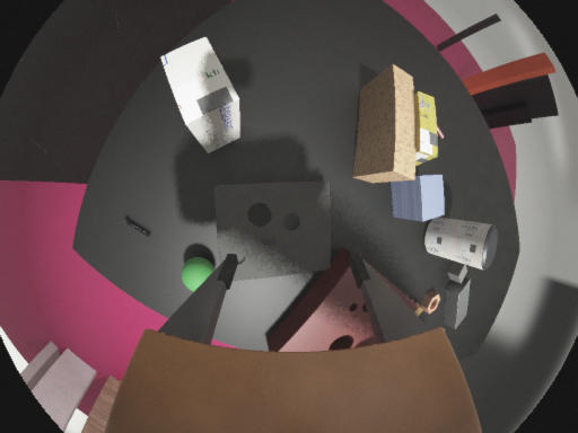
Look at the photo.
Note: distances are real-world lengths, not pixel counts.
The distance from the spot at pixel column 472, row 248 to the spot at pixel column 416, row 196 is 0.12 m.
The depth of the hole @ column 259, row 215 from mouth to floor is 0.01 m.
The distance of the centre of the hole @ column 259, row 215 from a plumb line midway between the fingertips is 0.03 m.
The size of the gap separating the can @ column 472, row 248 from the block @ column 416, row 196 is 0.04 m.
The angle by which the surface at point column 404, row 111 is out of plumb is 90°.
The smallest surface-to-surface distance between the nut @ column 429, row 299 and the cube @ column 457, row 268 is 0.06 m.
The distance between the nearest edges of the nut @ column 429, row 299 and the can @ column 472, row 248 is 0.09 m.
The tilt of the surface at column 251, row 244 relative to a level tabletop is 0°.
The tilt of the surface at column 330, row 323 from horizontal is 0°.
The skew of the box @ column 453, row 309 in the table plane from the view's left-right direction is 63°.
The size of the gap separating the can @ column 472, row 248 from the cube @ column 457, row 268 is 0.09 m.
